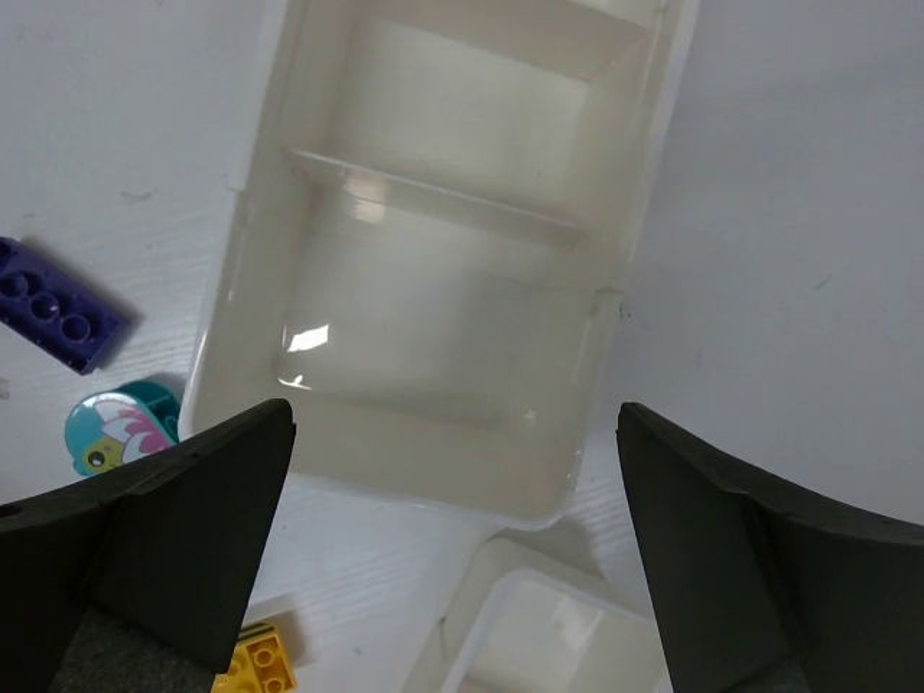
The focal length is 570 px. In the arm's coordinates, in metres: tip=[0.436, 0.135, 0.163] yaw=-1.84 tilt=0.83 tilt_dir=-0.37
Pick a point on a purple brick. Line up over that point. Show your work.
Purple brick: pixel (58, 305)
Where the gripper would land: (435, 366)
Gap right in the picture ≈ -0.174 m
Gap up in the picture ≈ 0.031 m
Picture right, in the arm's axes = (cos(yaw), sin(yaw)) = (cos(-1.84), sin(-1.84)) = (-0.266, -0.964)
Picture up, in the arm's axes = (-sin(yaw), cos(yaw)) = (0.964, -0.266)
Move = gap right × picture right + gap up × picture up = -0.174 × (-0.266, -0.964) + 0.031 × (0.964, -0.266) = (0.076, 0.159) m
Target = tip + move = (0.436, 0.135) + (0.076, 0.159) = (0.512, 0.294) m
Length of the move = √(0.076² + 0.159²) = 0.176 m
Lined up already (within 0.02 m)? 0.176 ≥ 0.02, so no
